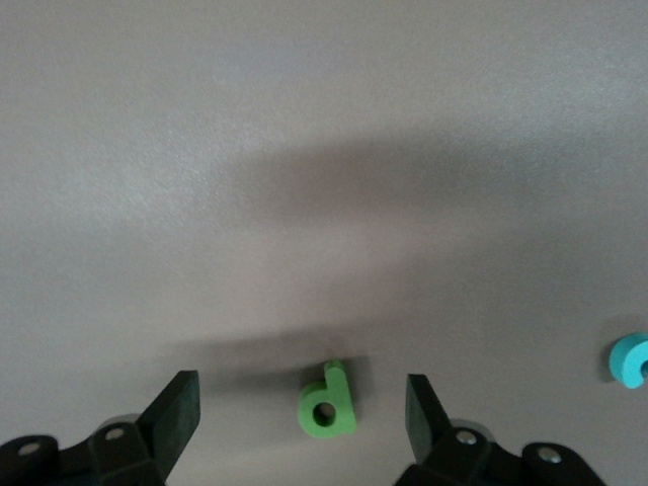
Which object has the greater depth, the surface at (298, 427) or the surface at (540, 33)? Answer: surface at (298, 427)
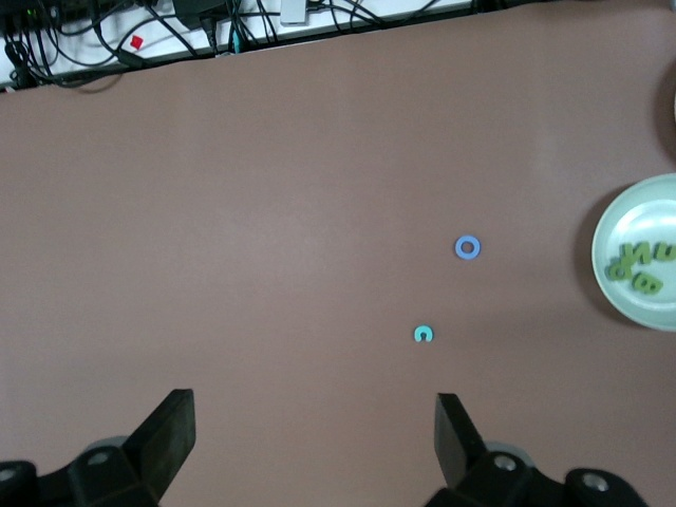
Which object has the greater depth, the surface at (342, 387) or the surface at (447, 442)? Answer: surface at (342, 387)
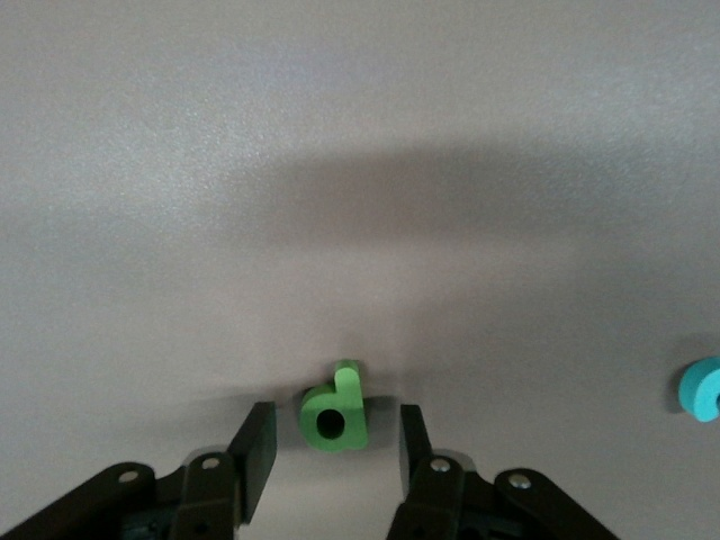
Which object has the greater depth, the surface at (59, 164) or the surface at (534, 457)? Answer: surface at (534, 457)
